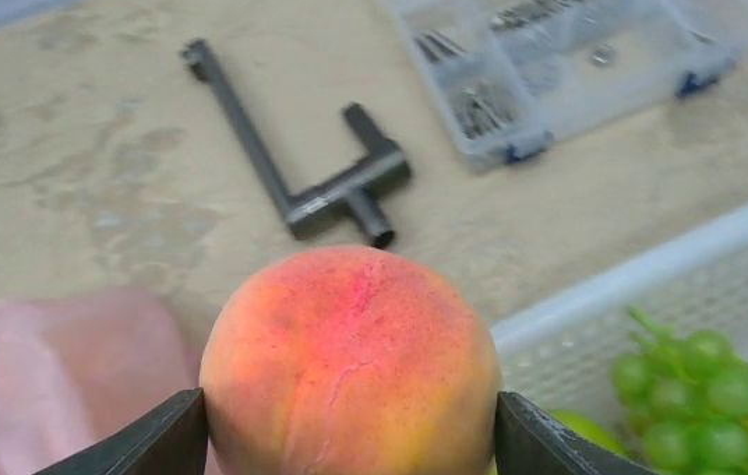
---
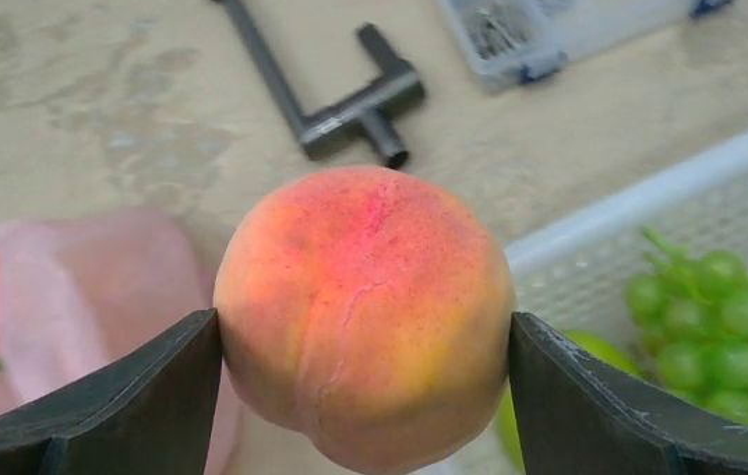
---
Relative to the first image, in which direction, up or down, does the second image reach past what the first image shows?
down
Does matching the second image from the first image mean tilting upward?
no
